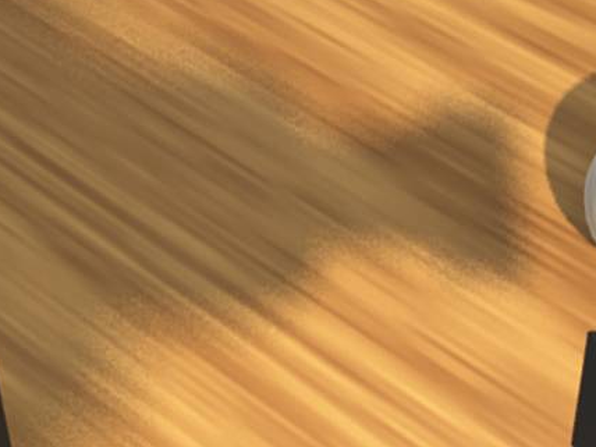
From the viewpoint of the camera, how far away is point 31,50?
210 millimetres

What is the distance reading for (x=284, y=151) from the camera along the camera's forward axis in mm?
192

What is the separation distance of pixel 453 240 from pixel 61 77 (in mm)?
118

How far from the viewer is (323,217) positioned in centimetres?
18.7

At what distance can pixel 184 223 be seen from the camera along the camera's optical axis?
19.2 cm

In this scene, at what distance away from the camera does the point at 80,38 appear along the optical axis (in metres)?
0.208

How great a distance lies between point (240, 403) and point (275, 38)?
9.8 cm

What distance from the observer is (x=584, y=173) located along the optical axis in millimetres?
179

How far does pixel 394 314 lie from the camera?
17.9cm

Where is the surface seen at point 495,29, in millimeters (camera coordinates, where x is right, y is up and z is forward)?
(52, 51, 191)

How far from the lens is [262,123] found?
0.195 meters

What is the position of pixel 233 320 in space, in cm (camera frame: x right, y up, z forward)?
(-1.7, -2.5, 18.4)

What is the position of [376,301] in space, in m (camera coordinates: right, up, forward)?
(0.020, -0.019, 0.180)

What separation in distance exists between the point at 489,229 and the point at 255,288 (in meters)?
0.061

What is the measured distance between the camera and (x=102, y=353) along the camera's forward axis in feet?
0.614
